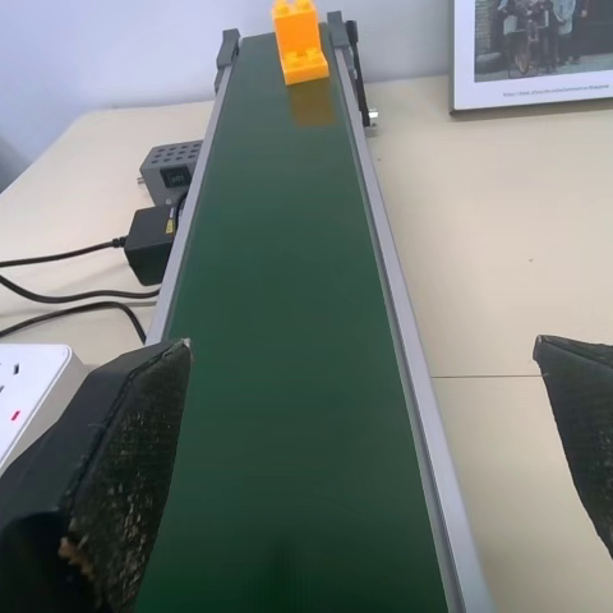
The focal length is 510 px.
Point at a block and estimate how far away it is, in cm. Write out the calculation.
Location: (298, 41)
Edge pixels: (277, 44), (320, 35)
Span in pixels = √((320 − 277)² + (44 − 35)²) = 44 px
Actual span ≈ 3.4 cm
Distance from the camera = focal length × actual span / span in pixels = 510 × 3.4 / 44 = 39.4 cm
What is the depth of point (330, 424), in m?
0.158
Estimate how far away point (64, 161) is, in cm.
53.6
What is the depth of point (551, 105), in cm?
46.3
